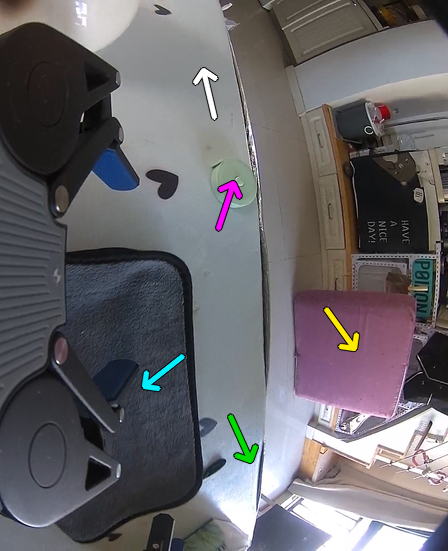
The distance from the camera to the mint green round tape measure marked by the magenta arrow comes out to 23.9 centimetres.
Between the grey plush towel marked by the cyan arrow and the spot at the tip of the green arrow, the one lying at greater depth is the spot at the tip of the green arrow.
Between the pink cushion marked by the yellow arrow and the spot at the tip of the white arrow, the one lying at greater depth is the pink cushion marked by the yellow arrow.
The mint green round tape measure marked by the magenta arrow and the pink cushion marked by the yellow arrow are 133.4 centimetres apart.
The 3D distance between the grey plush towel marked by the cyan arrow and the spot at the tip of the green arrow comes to 23.6 centimetres.
